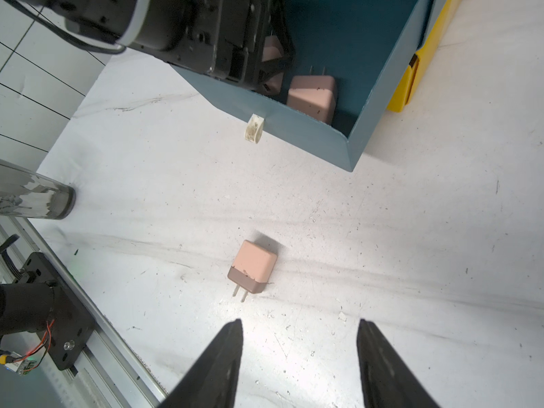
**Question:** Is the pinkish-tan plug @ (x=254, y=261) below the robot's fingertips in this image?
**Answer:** no

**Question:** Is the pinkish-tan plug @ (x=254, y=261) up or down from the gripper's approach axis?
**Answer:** down

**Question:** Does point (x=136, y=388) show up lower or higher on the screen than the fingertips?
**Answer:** lower

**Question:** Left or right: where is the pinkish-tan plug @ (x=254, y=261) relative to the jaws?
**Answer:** left

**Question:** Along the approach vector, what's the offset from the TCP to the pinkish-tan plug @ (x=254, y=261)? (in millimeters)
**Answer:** around 141 millimeters

